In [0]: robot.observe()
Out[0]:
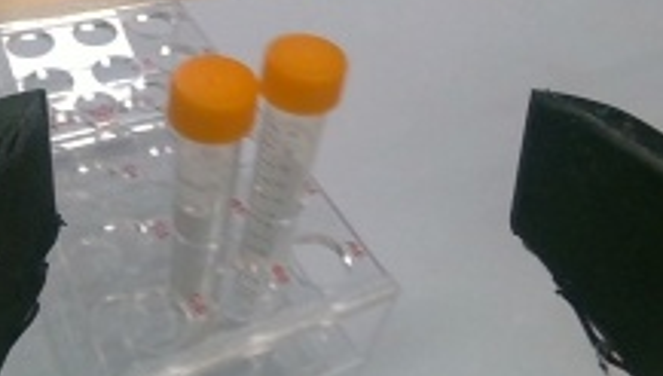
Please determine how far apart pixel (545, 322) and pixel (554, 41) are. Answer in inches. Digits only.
8.7

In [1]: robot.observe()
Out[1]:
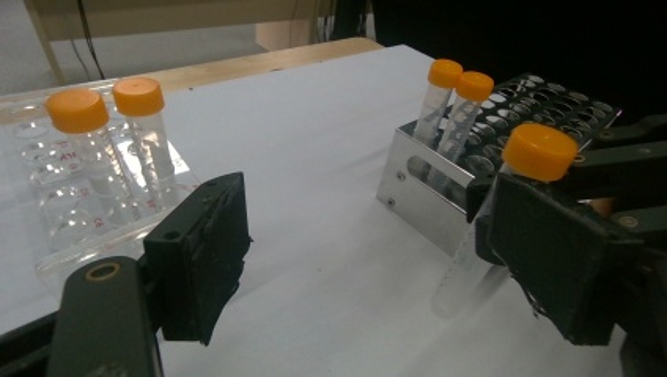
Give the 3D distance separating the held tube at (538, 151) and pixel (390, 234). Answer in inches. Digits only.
6.8

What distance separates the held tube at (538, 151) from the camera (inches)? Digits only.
4.4

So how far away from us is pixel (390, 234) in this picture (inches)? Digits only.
10.9

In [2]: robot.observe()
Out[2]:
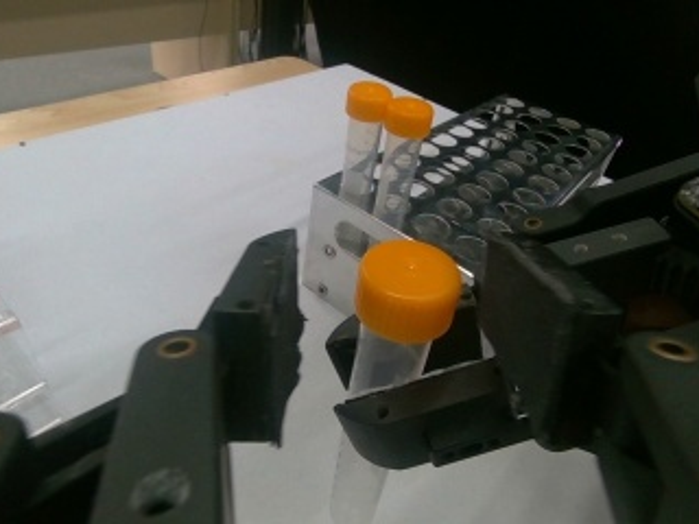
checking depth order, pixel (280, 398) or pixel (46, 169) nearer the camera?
pixel (280, 398)

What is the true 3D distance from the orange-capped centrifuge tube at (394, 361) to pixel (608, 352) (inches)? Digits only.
1.8

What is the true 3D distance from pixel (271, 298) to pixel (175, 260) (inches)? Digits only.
9.3

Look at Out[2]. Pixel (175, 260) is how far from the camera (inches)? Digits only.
11.6

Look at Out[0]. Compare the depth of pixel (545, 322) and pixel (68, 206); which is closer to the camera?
pixel (68, 206)

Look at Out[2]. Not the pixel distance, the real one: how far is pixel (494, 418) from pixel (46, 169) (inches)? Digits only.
14.4

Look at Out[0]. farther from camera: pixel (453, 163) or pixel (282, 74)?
pixel (453, 163)

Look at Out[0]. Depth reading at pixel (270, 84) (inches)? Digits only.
6.3

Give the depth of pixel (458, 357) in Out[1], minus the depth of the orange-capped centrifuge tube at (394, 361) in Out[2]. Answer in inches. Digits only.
4.1

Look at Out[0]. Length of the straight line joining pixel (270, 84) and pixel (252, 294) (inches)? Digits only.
2.1

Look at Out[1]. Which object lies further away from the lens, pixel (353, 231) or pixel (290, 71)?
pixel (290, 71)

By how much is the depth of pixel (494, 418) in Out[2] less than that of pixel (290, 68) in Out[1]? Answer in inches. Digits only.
14.7

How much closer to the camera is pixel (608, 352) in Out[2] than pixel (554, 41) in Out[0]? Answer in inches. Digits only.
14.5

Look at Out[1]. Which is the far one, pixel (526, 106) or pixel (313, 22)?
pixel (313, 22)

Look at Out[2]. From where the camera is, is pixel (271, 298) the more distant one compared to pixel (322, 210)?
No

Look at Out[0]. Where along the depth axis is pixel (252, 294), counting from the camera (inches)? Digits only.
6.8

